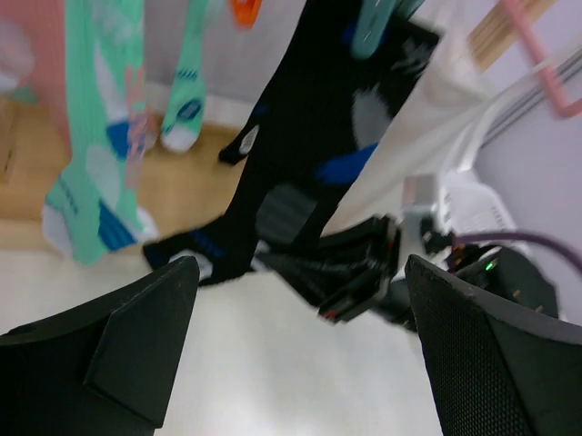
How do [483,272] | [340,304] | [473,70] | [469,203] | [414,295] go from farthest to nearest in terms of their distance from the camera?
[469,203]
[473,70]
[340,304]
[483,272]
[414,295]

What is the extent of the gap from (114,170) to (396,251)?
0.229 meters

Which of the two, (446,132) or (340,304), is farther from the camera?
(446,132)

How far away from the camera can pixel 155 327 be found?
0.110m

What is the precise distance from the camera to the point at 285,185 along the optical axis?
27.9 centimetres

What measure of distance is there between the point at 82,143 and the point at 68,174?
2.16 inches

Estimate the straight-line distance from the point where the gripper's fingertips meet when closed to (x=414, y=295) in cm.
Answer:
4.8

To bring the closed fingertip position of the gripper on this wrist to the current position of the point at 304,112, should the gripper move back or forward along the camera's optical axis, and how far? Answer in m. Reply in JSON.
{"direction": "forward", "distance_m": 0.091}

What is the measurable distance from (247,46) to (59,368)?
2.323 ft

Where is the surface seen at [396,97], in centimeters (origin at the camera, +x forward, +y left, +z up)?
(22.4, -6.4, 7.6)

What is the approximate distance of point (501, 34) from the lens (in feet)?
1.261

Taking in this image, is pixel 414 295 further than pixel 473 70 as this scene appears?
No

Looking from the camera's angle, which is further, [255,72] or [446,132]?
[255,72]

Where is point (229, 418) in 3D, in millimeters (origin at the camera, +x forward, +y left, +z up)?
(443, 83, -252)

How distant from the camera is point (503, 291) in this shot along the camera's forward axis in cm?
25.4

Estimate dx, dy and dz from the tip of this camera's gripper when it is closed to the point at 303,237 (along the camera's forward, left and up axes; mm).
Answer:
(162, -6, 3)

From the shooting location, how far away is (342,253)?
304 mm

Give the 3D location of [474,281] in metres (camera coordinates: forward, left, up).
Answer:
(0.274, -0.138, -0.049)

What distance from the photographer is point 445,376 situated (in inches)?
4.19

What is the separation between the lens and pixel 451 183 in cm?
72.5

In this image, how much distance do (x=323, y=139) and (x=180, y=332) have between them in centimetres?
16.4

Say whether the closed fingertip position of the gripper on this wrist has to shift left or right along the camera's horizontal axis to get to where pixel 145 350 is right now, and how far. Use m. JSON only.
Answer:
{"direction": "left", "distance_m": 0.045}

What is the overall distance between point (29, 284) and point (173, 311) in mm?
414

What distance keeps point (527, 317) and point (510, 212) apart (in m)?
1.015

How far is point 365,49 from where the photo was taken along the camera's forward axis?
20.8 centimetres

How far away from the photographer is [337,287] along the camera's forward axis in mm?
311

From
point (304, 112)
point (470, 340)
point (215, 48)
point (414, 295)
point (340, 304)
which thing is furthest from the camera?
point (215, 48)
